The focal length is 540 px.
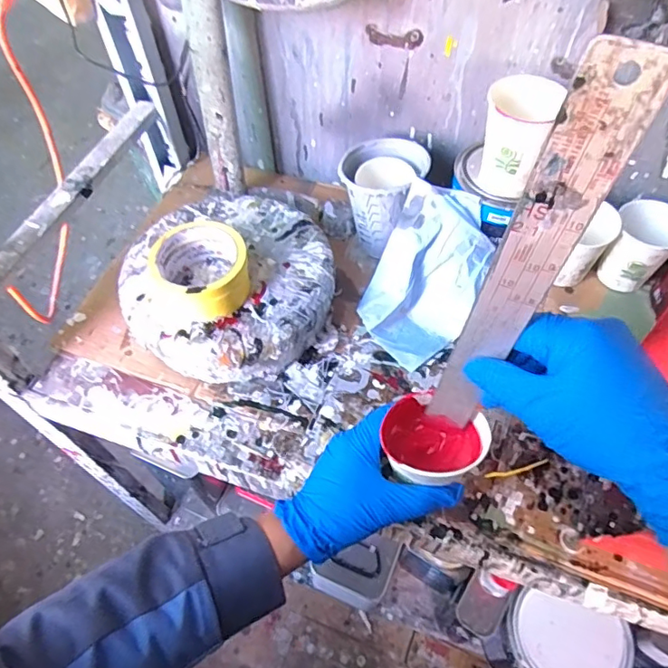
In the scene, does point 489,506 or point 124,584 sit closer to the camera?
point 124,584

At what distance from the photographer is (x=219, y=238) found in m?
0.555

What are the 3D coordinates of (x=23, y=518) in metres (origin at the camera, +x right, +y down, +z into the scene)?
(-0.811, 0.482, 1.400)

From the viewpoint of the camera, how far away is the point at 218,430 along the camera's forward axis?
0.550m

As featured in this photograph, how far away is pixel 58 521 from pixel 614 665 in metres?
1.275

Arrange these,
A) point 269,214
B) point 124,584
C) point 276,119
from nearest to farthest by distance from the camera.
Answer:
point 124,584 < point 269,214 < point 276,119

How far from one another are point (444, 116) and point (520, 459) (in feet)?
1.248

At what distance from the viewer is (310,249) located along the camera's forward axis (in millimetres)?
581

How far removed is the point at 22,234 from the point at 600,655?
882mm

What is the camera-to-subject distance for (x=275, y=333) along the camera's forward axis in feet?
1.717

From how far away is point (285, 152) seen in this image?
28.21 inches

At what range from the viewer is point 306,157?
0.712 meters

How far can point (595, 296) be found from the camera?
2.014 feet

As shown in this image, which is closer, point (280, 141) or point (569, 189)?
point (569, 189)

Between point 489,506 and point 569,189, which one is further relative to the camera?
point 489,506

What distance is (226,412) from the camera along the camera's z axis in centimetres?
55.8

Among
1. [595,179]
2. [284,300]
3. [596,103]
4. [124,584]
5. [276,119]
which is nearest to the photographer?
[596,103]

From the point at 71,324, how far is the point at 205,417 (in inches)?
7.96

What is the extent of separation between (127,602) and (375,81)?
0.548m

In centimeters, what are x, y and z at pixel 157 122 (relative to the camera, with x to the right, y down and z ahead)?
(-23.5, -28.2, 71.3)

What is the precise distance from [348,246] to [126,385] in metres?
0.310

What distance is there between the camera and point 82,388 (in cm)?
58.0

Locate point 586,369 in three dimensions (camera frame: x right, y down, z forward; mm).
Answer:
(133, 19, 281)
